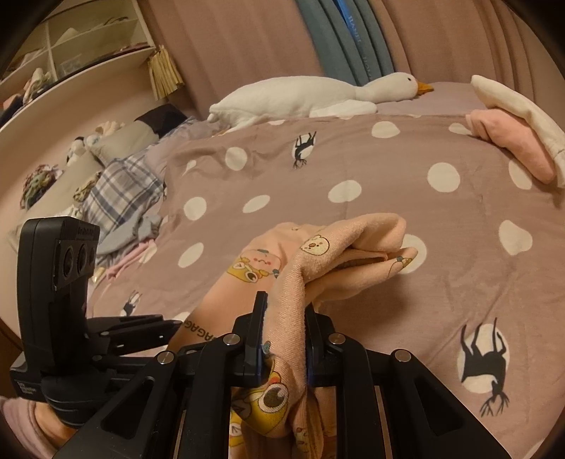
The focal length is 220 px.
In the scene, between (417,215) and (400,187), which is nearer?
(417,215)

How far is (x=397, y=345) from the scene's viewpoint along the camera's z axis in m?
0.174

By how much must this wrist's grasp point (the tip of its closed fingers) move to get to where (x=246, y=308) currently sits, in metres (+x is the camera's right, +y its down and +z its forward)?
(-0.028, 0.014, 0.030)

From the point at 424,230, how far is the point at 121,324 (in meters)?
0.373

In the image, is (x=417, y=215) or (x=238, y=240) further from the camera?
(x=238, y=240)

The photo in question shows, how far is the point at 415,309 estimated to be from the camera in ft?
0.633

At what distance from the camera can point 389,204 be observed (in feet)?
1.088

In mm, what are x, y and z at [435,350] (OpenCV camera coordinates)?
(147, 103, 151)

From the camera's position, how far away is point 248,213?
47.6 centimetres

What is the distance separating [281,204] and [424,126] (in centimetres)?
38.9

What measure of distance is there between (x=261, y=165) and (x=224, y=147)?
13.0 centimetres

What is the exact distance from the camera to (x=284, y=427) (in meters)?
0.066

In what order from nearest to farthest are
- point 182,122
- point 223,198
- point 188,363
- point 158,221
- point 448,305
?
point 188,363 < point 448,305 < point 223,198 < point 158,221 < point 182,122

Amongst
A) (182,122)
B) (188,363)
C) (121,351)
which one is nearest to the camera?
(188,363)

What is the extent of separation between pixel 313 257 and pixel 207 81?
65.20 inches

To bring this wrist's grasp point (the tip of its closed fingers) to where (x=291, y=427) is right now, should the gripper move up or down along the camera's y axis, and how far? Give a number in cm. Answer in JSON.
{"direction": "down", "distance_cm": 4.5}

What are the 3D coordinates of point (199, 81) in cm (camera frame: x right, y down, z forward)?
(-59.9, -116.8, 118.1)

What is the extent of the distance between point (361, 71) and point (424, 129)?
0.788 metres

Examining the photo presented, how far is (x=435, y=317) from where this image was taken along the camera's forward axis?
0.574ft

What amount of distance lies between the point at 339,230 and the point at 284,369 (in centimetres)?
7.8

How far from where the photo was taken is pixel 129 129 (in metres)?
1.003

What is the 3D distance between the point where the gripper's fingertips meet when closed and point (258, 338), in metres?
0.049

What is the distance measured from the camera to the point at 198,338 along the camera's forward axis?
0.134 meters

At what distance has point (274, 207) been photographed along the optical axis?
1.486 ft

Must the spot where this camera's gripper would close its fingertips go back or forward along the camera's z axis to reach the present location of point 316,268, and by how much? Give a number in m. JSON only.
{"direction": "back", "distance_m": 0.019}

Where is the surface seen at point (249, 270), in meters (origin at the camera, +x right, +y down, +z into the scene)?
(-0.028, 0.024, 0.185)

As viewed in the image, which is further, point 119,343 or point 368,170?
point 368,170
